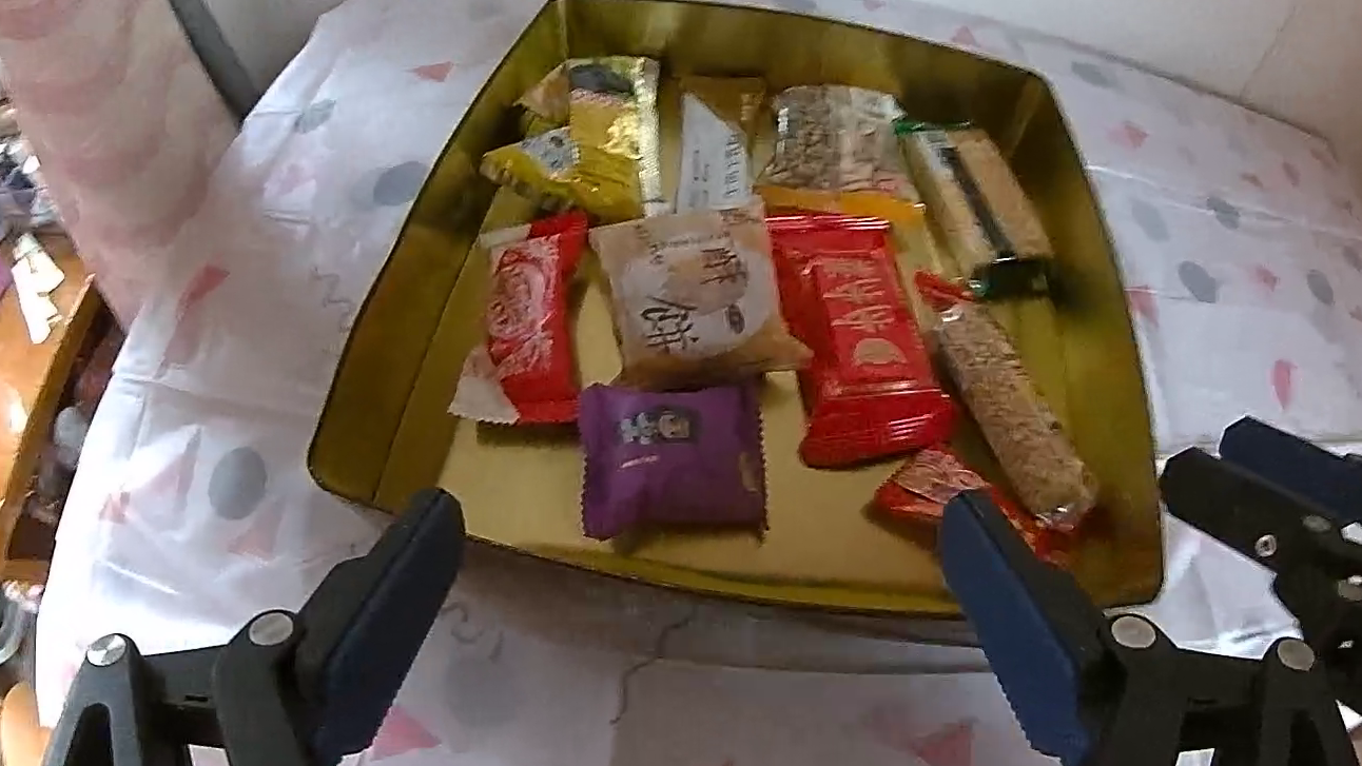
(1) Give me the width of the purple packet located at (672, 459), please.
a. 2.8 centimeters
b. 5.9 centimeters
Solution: b. 5.9 centimeters
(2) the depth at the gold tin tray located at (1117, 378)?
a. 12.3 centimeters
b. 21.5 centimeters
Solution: b. 21.5 centimeters
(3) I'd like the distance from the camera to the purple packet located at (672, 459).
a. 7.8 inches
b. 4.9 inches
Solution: a. 7.8 inches
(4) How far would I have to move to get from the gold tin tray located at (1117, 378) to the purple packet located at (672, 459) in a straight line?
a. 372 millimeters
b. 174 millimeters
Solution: b. 174 millimeters
